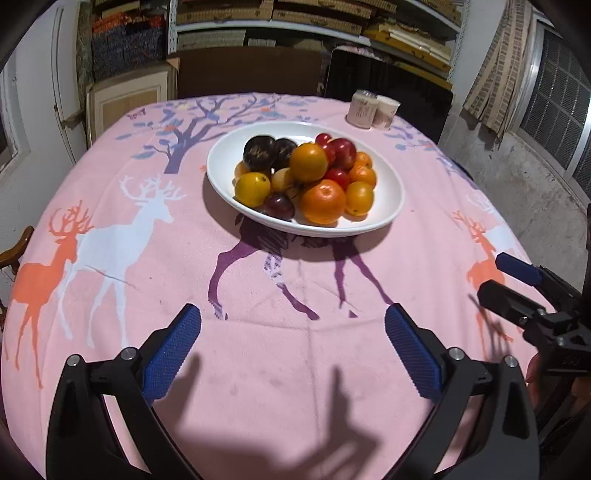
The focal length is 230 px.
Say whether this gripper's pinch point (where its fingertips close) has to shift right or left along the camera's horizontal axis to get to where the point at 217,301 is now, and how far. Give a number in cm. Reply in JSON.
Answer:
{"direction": "left", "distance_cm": 6.2}

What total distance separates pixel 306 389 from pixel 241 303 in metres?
0.088

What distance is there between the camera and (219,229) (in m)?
0.228

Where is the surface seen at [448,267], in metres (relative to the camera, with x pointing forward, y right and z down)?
(0.236, 0.198, 0.030)

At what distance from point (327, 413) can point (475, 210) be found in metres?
0.439

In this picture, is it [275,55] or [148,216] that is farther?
[275,55]

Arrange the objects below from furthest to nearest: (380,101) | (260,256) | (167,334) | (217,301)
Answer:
1. (380,101)
2. (260,256)
3. (217,301)
4. (167,334)

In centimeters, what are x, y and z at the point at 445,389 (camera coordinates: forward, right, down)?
(4.7, 4.8, 4.6)

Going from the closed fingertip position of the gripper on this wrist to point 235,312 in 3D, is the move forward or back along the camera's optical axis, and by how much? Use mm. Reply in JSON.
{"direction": "forward", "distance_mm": 45}

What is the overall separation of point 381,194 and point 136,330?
320mm

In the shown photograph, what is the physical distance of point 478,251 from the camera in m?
0.269

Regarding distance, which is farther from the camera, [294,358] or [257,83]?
[257,83]

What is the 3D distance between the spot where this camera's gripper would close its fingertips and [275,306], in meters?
0.059

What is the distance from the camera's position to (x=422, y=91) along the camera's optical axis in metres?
1.104

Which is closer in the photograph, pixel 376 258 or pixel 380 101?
pixel 376 258

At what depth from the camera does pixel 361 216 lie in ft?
0.842

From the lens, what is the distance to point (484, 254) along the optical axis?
265 millimetres

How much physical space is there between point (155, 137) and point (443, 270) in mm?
521

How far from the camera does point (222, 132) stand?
1.201ft

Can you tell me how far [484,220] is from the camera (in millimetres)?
322

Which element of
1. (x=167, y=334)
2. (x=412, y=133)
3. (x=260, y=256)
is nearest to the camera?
(x=167, y=334)

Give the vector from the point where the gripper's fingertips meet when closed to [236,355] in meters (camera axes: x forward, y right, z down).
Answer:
(0.023, -0.041, 0.050)

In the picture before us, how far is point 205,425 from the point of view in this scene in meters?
0.112

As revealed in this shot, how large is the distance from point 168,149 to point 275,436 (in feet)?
1.346

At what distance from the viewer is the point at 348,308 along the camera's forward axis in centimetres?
19.2

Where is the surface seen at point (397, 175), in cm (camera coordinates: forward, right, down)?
(29.0, 15.0, -9.6)

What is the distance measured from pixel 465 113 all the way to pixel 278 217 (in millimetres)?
1847
